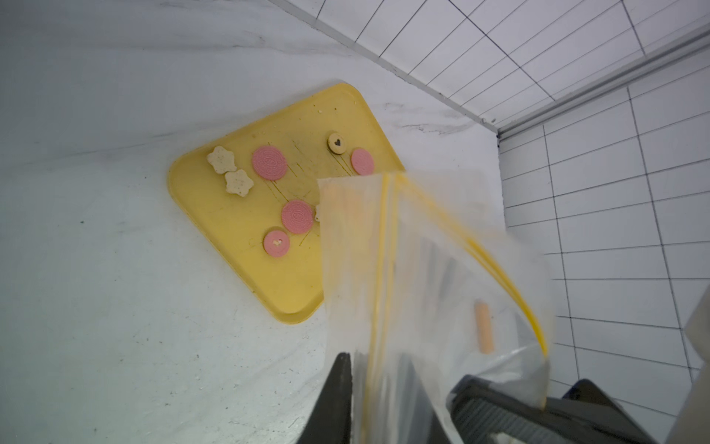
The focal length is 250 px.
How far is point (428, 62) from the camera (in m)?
0.504
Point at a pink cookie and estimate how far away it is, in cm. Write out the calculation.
Location: (270, 164)
Edges: (256, 172), (282, 154)
Span in pixels = sqrt((282 - 256)^2 + (172 - 154)^2) = 32 px
Real span ≈ 4.0 cm
Depth = focal length * real span / span in pixels = 250 * 4.0 / 32 = 31.2 cm
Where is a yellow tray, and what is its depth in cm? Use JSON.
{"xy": [233, 219], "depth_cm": 28.8}
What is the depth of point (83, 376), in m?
0.205
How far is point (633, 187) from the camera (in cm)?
50.9
